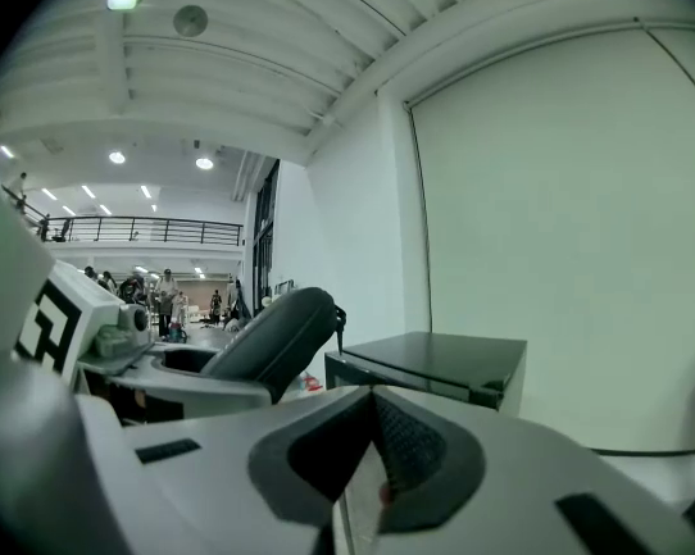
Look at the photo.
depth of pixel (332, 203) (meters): 1.56
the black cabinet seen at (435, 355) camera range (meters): 0.37
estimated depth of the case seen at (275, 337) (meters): 0.14
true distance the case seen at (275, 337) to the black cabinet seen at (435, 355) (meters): 0.35
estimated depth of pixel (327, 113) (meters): 1.49
